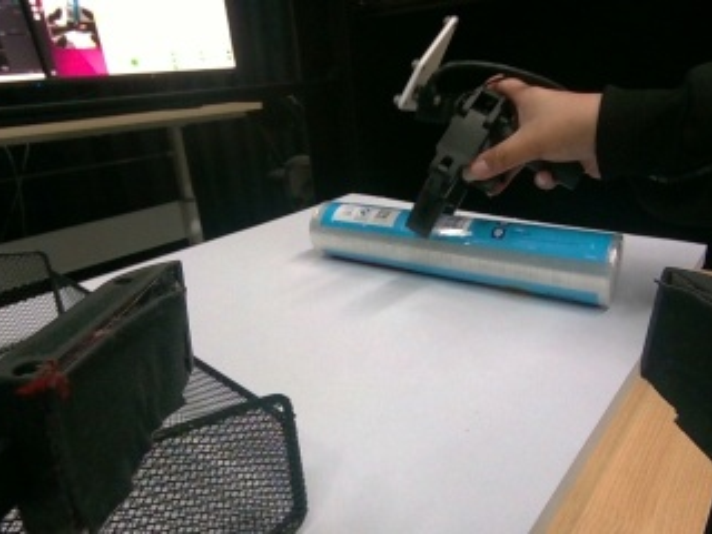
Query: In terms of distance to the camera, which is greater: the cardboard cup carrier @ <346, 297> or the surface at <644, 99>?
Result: No cardboard cup carrier visible.
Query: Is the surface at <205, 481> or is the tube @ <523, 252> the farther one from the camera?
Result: The tube @ <523, 252>.
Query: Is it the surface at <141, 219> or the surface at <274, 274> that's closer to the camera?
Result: The surface at <274, 274>.
